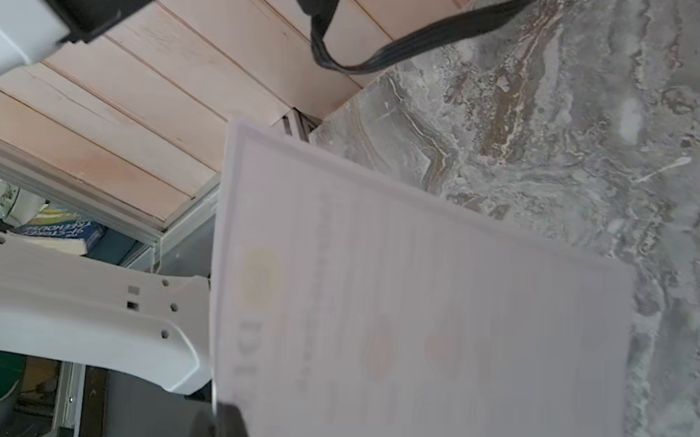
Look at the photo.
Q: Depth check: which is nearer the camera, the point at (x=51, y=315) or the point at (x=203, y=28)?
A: the point at (x=51, y=315)
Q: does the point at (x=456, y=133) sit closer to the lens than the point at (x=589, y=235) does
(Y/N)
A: N
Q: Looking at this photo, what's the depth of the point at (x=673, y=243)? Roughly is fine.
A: 0.34 m
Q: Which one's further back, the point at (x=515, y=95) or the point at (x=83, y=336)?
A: the point at (x=515, y=95)
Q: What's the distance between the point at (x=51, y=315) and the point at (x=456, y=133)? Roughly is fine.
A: 0.35 m
